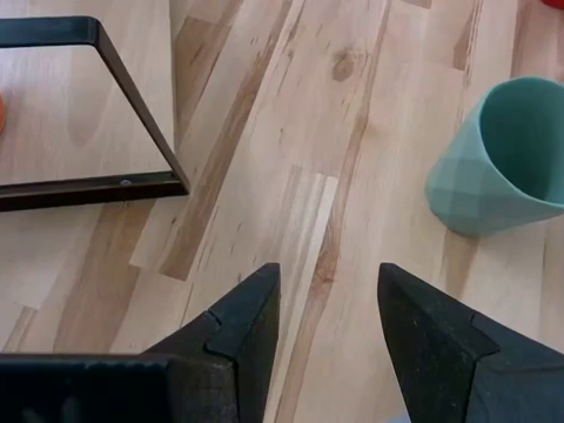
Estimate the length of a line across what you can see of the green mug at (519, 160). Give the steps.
Actual span ≈ 8.8 cm
Edge pixels: (496, 85), (538, 220)
Span in the image = √((538 - 496)² + (220 - 85)²) = 141 px
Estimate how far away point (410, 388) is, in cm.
8.4
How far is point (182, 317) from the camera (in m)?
0.269
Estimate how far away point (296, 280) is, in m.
0.285
